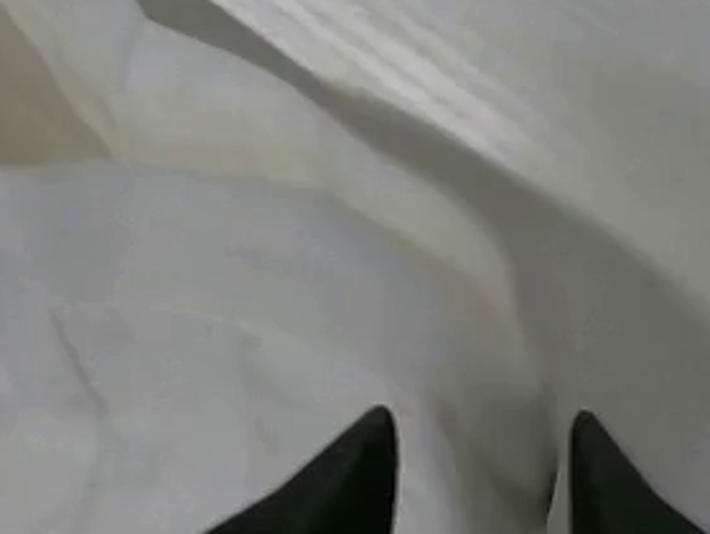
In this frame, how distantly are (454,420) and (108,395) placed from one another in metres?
0.077

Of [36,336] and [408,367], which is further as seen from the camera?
[36,336]

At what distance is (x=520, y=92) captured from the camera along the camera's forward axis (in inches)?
8.00

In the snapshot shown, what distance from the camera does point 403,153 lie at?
0.692 feet

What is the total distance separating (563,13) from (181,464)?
12.6 cm

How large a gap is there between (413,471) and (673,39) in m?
0.103

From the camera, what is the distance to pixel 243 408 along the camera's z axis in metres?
0.219

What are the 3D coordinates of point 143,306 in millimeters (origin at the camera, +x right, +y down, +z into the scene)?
(-44, 8, 220)

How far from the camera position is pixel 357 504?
10.6cm

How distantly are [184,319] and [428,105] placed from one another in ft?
0.223

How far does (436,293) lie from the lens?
0.204m

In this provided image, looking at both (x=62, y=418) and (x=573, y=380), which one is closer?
(x=573, y=380)

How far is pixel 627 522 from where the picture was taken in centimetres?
9.5

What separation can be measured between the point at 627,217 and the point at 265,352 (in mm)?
80

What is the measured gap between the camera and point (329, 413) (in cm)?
21.2

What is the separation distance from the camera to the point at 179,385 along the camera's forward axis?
8.75 inches

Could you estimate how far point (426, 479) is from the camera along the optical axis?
8.19 inches

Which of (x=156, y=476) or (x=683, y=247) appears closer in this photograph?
(x=683, y=247)

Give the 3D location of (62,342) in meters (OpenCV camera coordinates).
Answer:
(-0.062, 0.016, 0.227)

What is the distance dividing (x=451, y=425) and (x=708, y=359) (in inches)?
2.16

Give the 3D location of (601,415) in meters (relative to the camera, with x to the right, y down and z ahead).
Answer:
(0.052, 0.031, 0.205)
